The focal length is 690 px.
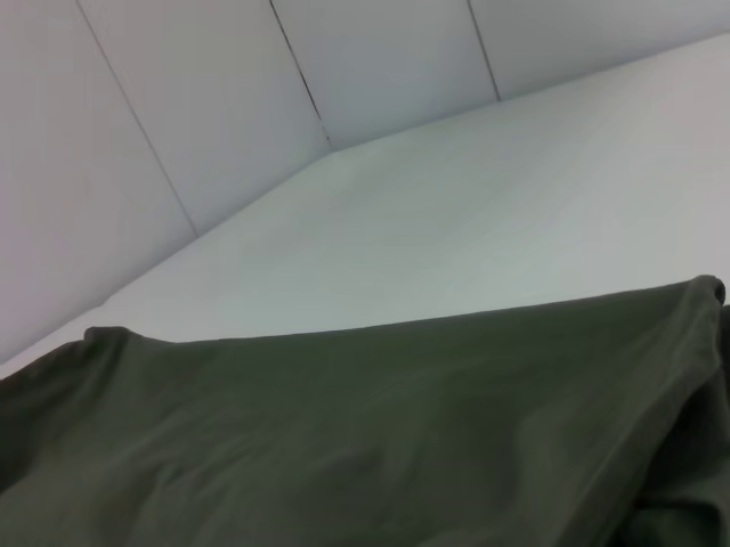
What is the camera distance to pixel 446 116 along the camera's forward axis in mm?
1224

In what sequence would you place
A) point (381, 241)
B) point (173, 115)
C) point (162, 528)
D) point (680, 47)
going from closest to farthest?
point (162, 528) → point (381, 241) → point (680, 47) → point (173, 115)

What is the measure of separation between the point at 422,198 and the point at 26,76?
0.579 meters

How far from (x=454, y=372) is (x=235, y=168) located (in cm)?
91.8

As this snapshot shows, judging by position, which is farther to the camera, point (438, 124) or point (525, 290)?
point (438, 124)

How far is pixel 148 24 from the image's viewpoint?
110.8 centimetres

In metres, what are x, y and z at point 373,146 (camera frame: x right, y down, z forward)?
(0.004, -0.238, 1.266)

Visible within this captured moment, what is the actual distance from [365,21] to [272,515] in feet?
3.421

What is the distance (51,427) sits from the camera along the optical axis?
21.48 inches

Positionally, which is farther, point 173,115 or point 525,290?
point 173,115

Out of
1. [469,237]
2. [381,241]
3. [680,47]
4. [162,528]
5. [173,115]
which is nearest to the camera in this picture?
[162,528]

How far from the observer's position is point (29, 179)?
0.943m

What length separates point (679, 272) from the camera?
0.404 meters

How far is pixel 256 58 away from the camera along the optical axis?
4.171 feet

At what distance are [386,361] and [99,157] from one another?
29.62 inches

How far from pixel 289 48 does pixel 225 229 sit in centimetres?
42.8

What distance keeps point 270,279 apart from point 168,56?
1.894ft

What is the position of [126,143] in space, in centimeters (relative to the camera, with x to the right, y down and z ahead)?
(-37.4, -20.4, 106.3)

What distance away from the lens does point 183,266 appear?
0.984 m

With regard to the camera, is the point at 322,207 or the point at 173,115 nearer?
the point at 322,207

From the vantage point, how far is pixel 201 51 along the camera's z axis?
118.1 centimetres

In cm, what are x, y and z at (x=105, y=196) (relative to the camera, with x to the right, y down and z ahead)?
(-39.3, -11.8, 102.9)

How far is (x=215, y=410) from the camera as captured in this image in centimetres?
47.5
